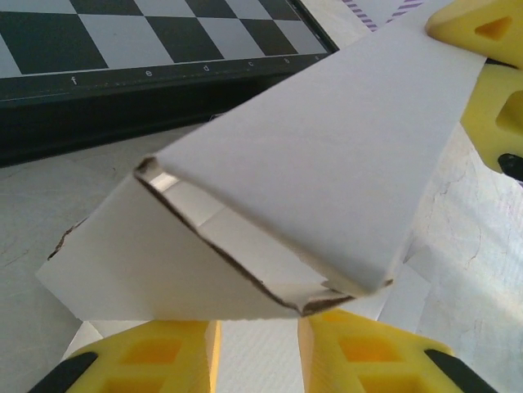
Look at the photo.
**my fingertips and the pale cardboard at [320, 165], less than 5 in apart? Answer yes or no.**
Yes

